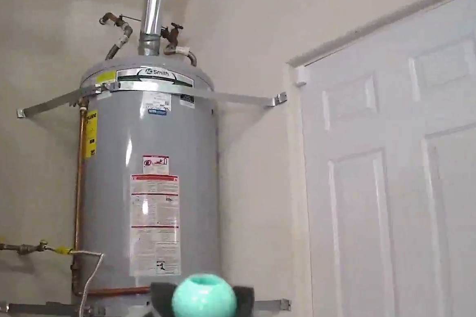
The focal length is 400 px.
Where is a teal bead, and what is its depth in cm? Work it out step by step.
Position in the image: (203, 299)
Edges: (172, 306), (236, 306)
Size in pixels = 236 - 172 = 64 px
Actual size ≈ 1.7 cm
Distance from the camera = focal length · actual size / size in pixels = 400 · 1.7 / 64 = 10.6 cm
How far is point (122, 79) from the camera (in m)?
1.580
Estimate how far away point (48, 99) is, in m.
1.897
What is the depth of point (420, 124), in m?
1.249
